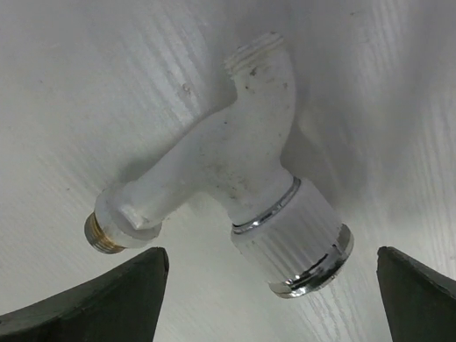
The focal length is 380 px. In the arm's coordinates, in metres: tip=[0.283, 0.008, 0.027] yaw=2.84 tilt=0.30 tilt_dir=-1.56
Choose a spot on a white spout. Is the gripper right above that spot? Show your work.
White spout: at (293, 237)
Spot straight below the gripper: (270, 254)
Offset right in the picture ≈ 0.010 m
Offset up in the picture ≈ 0.020 m
Picture right, in the arm's axes = (cos(yaw), sin(yaw)) = (cos(2.84), sin(2.84)) = (-0.955, 0.297)
Picture up, in the arm's axes = (-sin(yaw), cos(yaw)) = (-0.297, -0.955)
Move = offset right · picture right + offset up · picture up = 0.010 · (-0.955, 0.297) + 0.020 · (-0.297, -0.955) = (-0.015, -0.016) m
Goal = tip + move = (0.283, 0.008) + (-0.015, -0.016) = (0.268, -0.008) m
Distance to move = √((-0.015)² + (-0.016)²) = 0.022 m
Lined up (within 0.02 m)? 0.022 ≥ 0.02, so no
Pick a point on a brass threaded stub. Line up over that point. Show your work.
Brass threaded stub: at (102, 243)
Spot straight below the gripper: (270, 254)
Offset right in the picture ≈ -0.068 m
Offset up in the picture ≈ 0.002 m
Picture right, in the arm's axes = (cos(yaw), sin(yaw)) = (cos(2.84), sin(2.84)) = (-0.955, 0.297)
Picture up, in the arm's axes = (-sin(yaw), cos(yaw)) = (-0.297, -0.955)
Move = offset right · picture right + offset up · picture up = -0.068 · (-0.955, 0.297) + 0.002 · (-0.297, -0.955) = (0.064, -0.022) m
Goal = tip + move = (0.283, 0.008) + (0.064, -0.022) = (0.347, -0.014) m
Distance to move = √(0.064² + (-0.022)²) = 0.068 m
Lined up already (within 0.02 m)? 0.068 ≥ 0.02, so no
